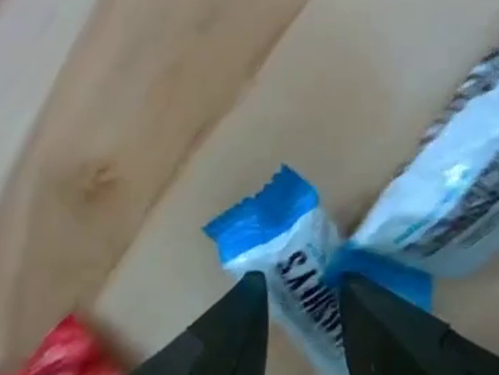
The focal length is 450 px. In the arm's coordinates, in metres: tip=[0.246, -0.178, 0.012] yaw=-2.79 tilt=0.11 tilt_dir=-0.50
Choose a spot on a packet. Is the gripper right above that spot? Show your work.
Packet: pixel (492, 170)
Where the gripper would land: (304, 291)
Offset right in the image ≈ 0.040 m
Offset up in the image ≈ 0.030 m
Image right, in the arm's axes = (cos(yaw), sin(yaw)) = (cos(-2.79), sin(-2.79)) = (-0.939, -0.344)
Image up, in the arm's axes = (-sin(yaw), cos(yaw)) = (0.344, -0.939)
Move = offset right × image right + offset up × image up = 0.040 × (-0.939, -0.344) + 0.030 × (0.344, -0.939) = (-0.027, -0.042) m
Target = tip + move = (0.246, -0.178) + (-0.027, -0.042) = (0.219, -0.220) m
Length of the move = √((-0.027)² + (-0.042)²) = 0.050 m
Lined up (within 0.02 m)? 0.050 ≥ 0.02, so no
